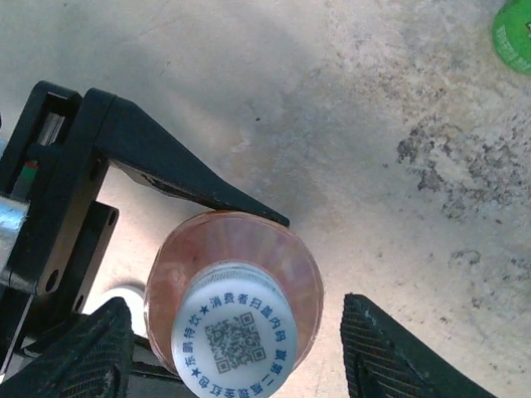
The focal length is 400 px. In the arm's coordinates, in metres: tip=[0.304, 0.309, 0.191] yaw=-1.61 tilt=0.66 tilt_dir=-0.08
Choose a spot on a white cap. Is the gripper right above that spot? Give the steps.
White cap: pixel (234, 343)
Spot straight below the gripper: (237, 316)
Offset right in the image ≈ -0.001 m
Offset up in the image ≈ -0.005 m
Image right, in the arm's axes = (cos(yaw), sin(yaw)) = (cos(-1.61), sin(-1.61)) = (-0.039, -0.999)
Image up, in the arm's axes = (-sin(yaw), cos(yaw)) = (0.999, -0.039)
Move = offset right × image right + offset up × image up = -0.001 × (-0.039, -0.999) + (-0.005) × (0.999, -0.039) = (-0.005, 0.001) m
Target = tip + move = (0.304, 0.309) + (-0.005, 0.001) = (0.299, 0.310) m
Distance to move = √((-0.005)² + 0.001²) = 0.005 m
Lined up (within 0.02 m)? 0.005 < 0.02, so yes
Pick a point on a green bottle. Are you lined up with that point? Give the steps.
Green bottle: pixel (523, 24)
Spot straight below the gripper: (237, 316)
Offset right in the image ≈ 0.204 m
Offset up in the image ≈ 0.169 m
Image right, in the arm's axes = (cos(yaw), sin(yaw)) = (cos(-1.61), sin(-1.61)) = (-0.039, -0.999)
Image up, in the arm's axes = (-sin(yaw), cos(yaw)) = (0.999, -0.039)
Move = offset right × image right + offset up × image up = 0.204 × (-0.039, -0.999) + 0.169 × (0.999, -0.039) = (0.161, -0.210) m
Target = tip + move = (0.304, 0.309) + (0.161, -0.210) = (0.465, 0.099) m
Distance to move = √(0.161² + (-0.210)²) = 0.265 m
Lined up (within 0.02 m)? 0.265 ≥ 0.02, so no
